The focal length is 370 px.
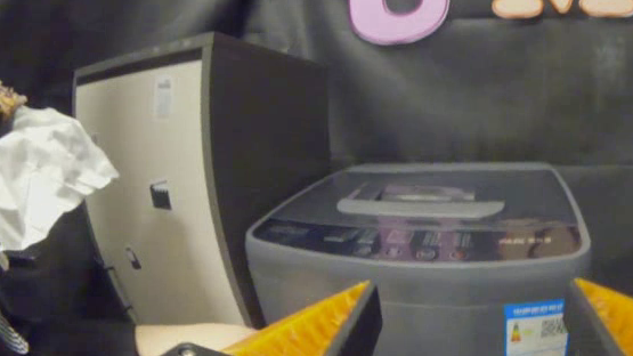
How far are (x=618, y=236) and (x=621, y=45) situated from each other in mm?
387

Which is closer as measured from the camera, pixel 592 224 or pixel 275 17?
pixel 592 224

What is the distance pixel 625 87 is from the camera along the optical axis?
423 mm

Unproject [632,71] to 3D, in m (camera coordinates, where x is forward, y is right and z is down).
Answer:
(0.411, 0.486, -0.194)

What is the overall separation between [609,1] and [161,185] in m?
0.701

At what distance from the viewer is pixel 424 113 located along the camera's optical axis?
23.85 inches

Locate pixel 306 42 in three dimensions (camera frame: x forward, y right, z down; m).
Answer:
(0.711, -0.037, -0.300)

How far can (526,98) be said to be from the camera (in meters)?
0.512

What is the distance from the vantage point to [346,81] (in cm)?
67.6

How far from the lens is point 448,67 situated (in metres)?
0.567

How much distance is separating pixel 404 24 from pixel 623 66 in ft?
1.276

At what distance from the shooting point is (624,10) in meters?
0.386

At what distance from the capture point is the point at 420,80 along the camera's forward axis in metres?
0.598

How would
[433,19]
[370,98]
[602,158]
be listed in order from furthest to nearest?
1. [370,98]
2. [433,19]
3. [602,158]

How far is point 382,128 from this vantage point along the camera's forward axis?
0.652m

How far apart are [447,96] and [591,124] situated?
0.249 meters

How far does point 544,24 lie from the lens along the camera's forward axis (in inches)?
18.36

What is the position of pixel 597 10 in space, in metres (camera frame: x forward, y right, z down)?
(0.408, 0.419, -0.309)

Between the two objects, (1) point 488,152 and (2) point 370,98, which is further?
(2) point 370,98

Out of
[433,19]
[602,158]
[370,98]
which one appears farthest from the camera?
[370,98]

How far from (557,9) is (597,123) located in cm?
23.2

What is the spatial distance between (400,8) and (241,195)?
0.467m
